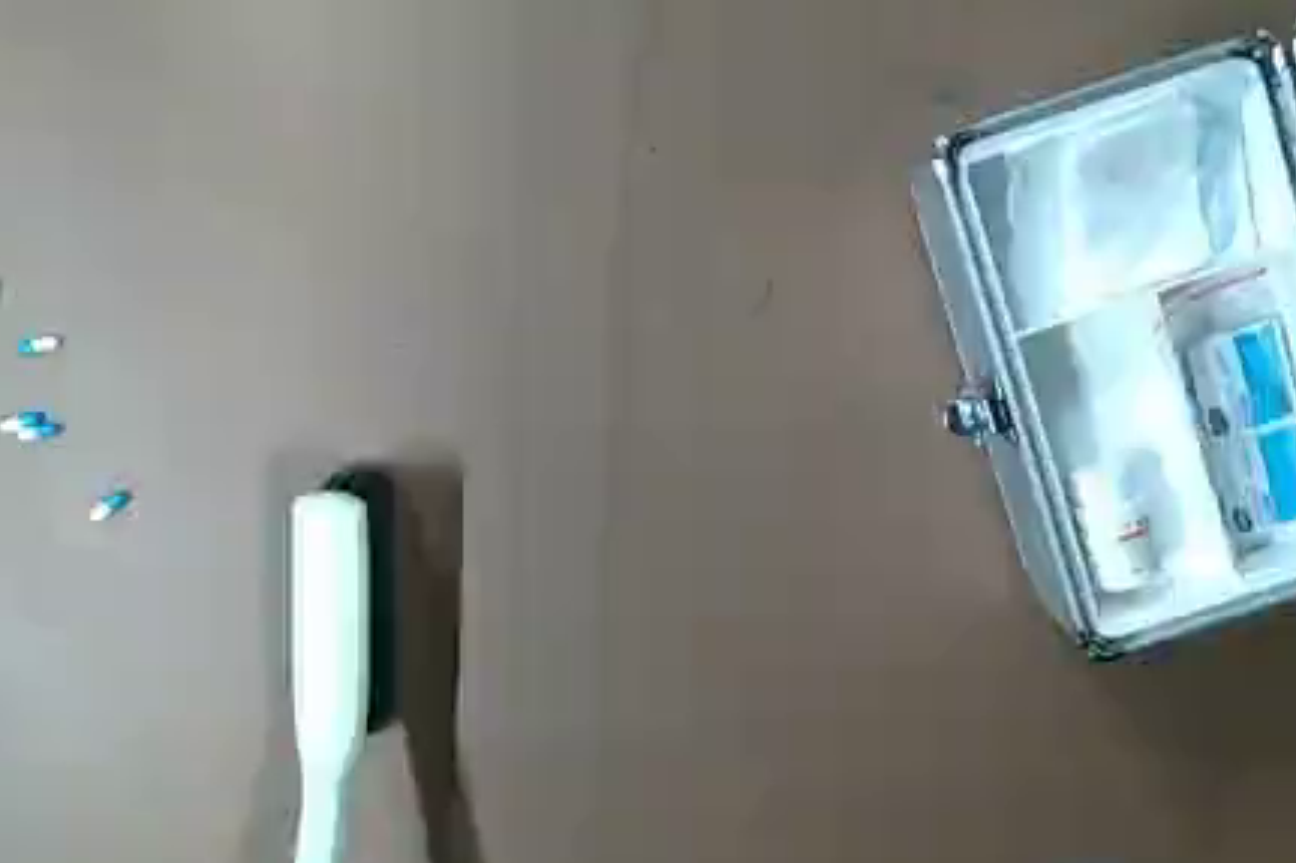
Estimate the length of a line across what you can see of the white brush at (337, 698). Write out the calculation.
True size: about 4.0 cm
Edge pixels: (291, 698), (366, 699)
Size in pixels = sqrt((366 - 291)^2 + (699 - 698)^2) = 75 px
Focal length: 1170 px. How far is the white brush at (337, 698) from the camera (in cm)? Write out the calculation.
Distance = focal length * true size / size in pixels = 1170 * 4.0 / 75 = 62.4 cm
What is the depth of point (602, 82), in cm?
61.6
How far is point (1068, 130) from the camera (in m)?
0.510
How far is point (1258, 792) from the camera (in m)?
0.664
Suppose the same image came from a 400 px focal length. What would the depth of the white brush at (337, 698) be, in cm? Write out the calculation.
Distance = focal length * true size / size in pixels = 400 * 4.0 / 75 = 21.3 cm
